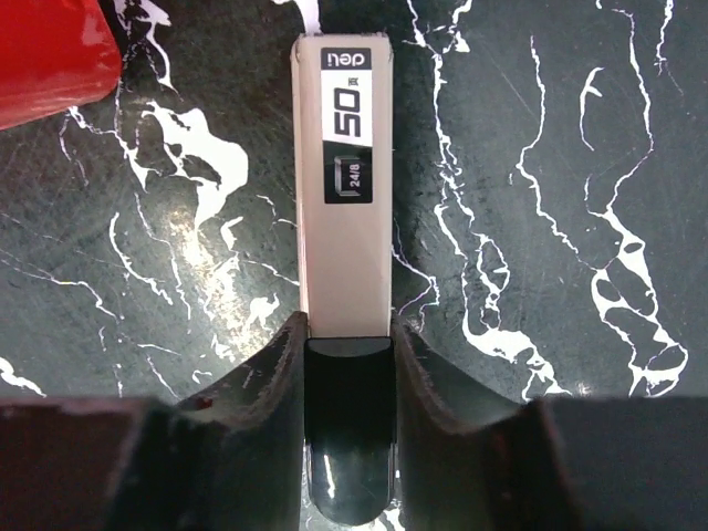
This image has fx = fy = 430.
Operator: From this vantage point, how far off is pixel <256, 499>?
Robot: 6 cm
Operator: From this vantage point, how far off is pixel <115, 59>?
Robot: 12 cm
Operator: From this vantage point, how far off is pixel <476, 470>?
Robot: 5 cm
Operator: From this vantage point, how far off is pixel <457, 404>?
Robot: 7 cm
Operator: From this vantage point, how far off is pixel <601, 145>?
Robot: 16 cm
Operator: From this vantage point, how far off is pixel <122, 30>?
Robot: 14 cm
Operator: Tell me the distance between the camera and pixel <225, 69>.
Robot: 14 cm
